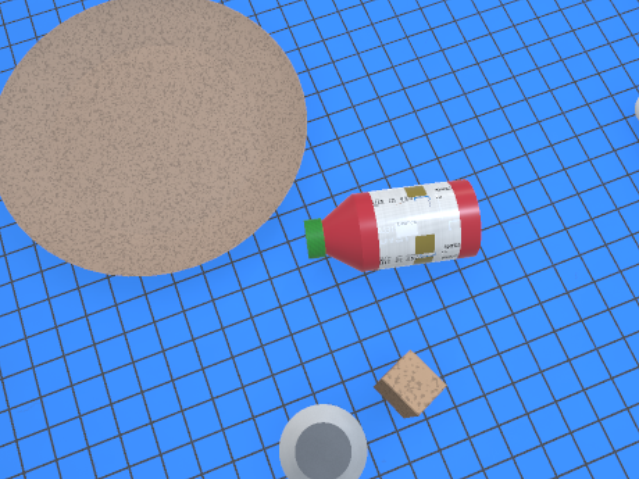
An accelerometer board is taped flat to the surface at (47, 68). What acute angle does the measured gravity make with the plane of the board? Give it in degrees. Roughly 66 degrees
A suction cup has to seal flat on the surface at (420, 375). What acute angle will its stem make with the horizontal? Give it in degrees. Roughly 90 degrees
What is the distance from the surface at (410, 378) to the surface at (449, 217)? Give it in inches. Roughly 4.7 inches
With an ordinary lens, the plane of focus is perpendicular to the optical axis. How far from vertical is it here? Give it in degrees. Roughly 72 degrees
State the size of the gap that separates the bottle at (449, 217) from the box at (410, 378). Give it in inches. Roughly 2.7 inches
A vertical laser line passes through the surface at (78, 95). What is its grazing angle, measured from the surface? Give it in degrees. Roughly 90 degrees
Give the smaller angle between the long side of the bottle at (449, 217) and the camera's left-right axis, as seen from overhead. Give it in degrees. Roughly 8 degrees
